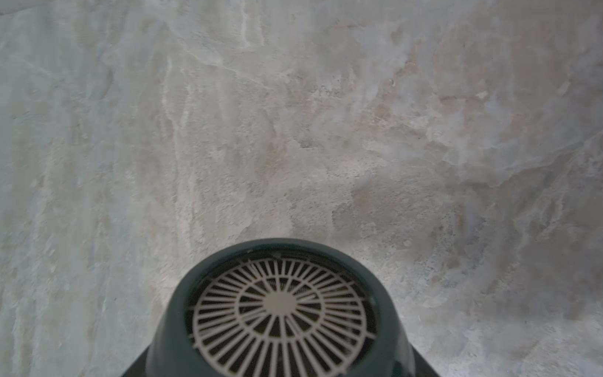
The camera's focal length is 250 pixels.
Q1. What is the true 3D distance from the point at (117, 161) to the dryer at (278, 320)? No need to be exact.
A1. The vector from the point at (117, 161) to the dryer at (278, 320) has a length of 24cm.

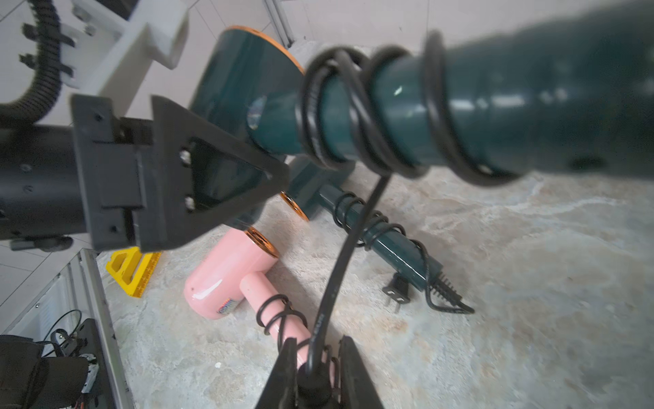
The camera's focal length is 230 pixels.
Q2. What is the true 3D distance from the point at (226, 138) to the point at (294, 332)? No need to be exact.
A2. The vector from the point at (226, 138) to the point at (294, 332) has a length of 20cm.

